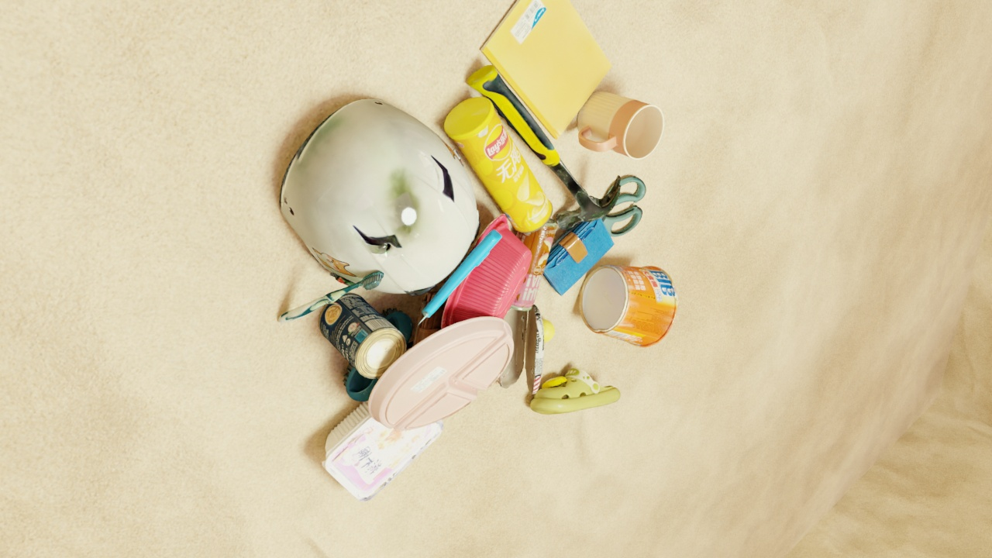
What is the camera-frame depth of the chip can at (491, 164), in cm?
100.0
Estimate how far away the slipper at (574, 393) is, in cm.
133.5
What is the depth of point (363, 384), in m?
0.979
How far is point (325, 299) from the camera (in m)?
0.863
